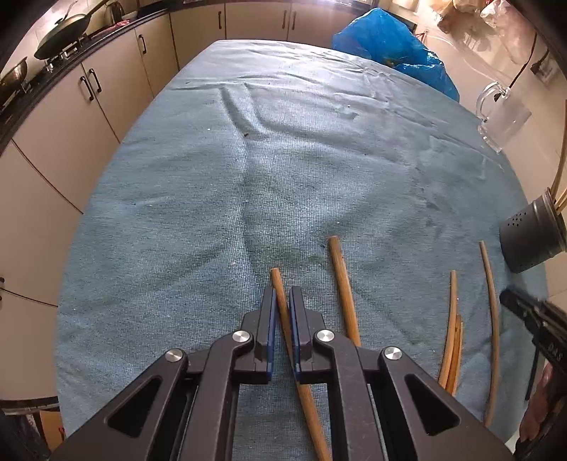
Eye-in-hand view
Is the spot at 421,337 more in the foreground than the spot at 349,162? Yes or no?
yes
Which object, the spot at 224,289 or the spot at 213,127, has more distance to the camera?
the spot at 213,127
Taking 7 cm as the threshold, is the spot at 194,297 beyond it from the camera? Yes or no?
yes
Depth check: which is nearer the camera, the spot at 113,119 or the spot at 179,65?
the spot at 113,119
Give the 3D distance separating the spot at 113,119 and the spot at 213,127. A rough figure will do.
95 cm
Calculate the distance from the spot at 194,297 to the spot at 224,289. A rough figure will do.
2 cm
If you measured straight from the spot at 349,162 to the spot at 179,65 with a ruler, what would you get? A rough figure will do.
158 cm
